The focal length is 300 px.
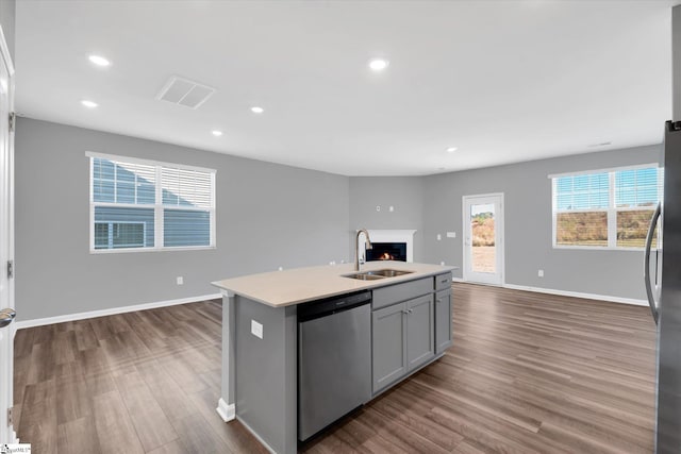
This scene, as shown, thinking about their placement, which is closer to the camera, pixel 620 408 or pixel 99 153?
pixel 620 408

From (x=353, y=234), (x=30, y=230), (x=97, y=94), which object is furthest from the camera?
(x=353, y=234)

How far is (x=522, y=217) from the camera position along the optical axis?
20.2ft

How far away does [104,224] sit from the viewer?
4348mm

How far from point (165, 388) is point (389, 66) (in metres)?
3.21

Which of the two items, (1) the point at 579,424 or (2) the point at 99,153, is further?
(2) the point at 99,153

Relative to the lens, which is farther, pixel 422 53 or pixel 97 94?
pixel 97 94

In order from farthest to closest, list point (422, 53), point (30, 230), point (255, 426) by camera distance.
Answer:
point (30, 230)
point (422, 53)
point (255, 426)

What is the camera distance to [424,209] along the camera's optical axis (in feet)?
25.6

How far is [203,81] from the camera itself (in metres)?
2.80

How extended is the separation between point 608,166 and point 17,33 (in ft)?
25.1

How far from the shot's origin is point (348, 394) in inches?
76.8

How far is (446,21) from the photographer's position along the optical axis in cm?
197

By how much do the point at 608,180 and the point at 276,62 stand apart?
19.6 ft

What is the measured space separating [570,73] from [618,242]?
409 centimetres

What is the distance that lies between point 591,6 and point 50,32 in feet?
11.8

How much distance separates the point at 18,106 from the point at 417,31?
444 cm

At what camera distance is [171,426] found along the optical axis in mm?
1943

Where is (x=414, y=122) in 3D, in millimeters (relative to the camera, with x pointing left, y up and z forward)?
(-960, 1354, 3885)

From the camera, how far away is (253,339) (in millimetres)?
1864

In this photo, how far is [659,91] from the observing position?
2.97 meters

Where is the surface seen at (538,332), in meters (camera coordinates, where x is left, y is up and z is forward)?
(-2.43, -1.29, 3.66)

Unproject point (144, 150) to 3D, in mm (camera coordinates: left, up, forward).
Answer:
(3042, 1187, 4637)
